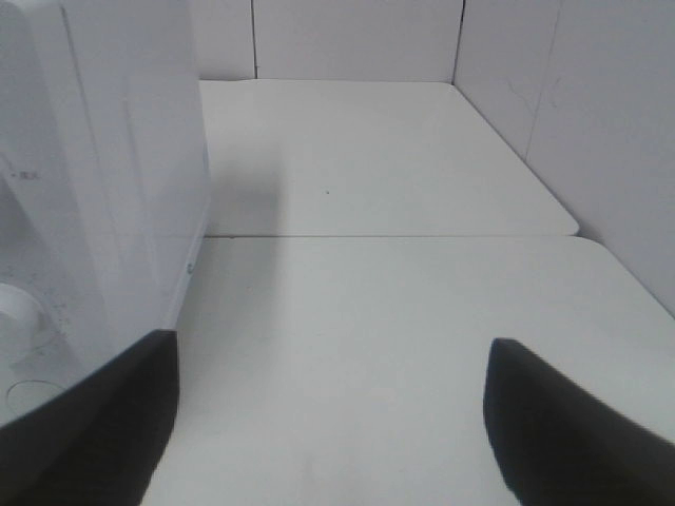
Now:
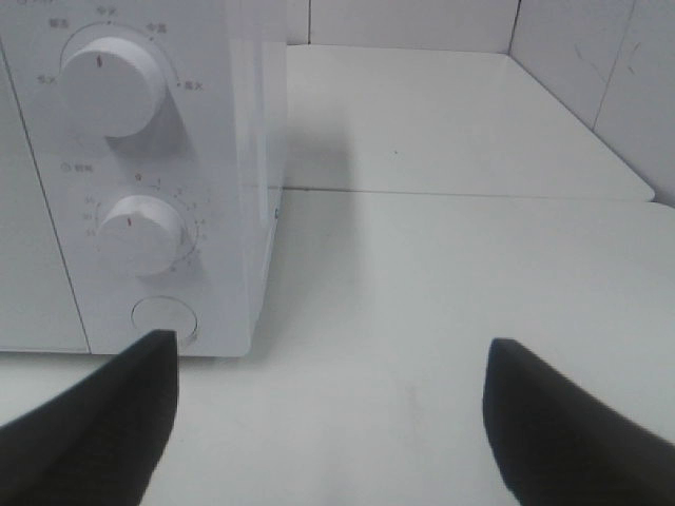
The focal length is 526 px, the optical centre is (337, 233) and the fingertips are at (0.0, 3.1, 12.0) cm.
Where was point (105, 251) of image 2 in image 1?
out of view
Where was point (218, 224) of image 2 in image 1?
[80, 306]
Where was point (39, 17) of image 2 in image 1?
out of view
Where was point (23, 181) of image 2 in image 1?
out of view
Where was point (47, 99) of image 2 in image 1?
out of view
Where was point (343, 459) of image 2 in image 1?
out of view
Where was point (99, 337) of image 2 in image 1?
out of view
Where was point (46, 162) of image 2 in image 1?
out of view
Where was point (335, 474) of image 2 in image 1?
out of view
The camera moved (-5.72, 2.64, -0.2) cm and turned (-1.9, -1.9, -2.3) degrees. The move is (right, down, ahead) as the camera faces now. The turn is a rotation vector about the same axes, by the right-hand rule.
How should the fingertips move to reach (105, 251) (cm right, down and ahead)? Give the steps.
Match in image 1: out of view, so can't triangulate
Estimated depth ≈ 25.2 cm
Right of the camera = (x - centre x) · depth / focal length = (105 - 337) · 25.2 / 526 = -11.1 cm
Down from the camera = (y - centre y) · depth / focal length = (251 - 233) · 25.2 / 526 = 0.9 cm
Offset = (right, down, depth) - fingertips = (-11.1, 0.9, 25.2) - (0.0, 3.1, 12.0) = (-11.1, -2.2, 13.2) cm
Would the fingertips close on that exact spot? no
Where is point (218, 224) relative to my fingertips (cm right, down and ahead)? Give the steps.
Match in image 1: (80, 306)
Lens distortion: small
Without the rotation = (80, 306) rotated by (1.9, 1.9, 2.3) degrees = (100, 278)
Disparity in x = 100 - 218 = -118 px
Pixels from centre = 100 - 337 = -237 px
Depth = (focal length · move right - pixels from centre · move ahead) / disparity = (526 · (-5.72) - (-237) · (-0.2)) / (-118) = (-3008.72 - 47.4) / (-118) = -3056.12 / (-118) = 25.9 cm
Right of the camera = (x - centre x) · depth / focal length = (218 - 337) · 25.9 / 526 = -5.9 cm
Down from the camera = (y - centre y) · depth / focal length = (224 - 233) · 25.9 / 526 = -0.4 cm
Offset = (right, down, depth) - fingertips = (-5.9, -0.4, 25.9) - (0.0, 3.1, 12.0) = (-5.9, -3.5, 13.9) cm
Would the fingertips close on that exact spot? no
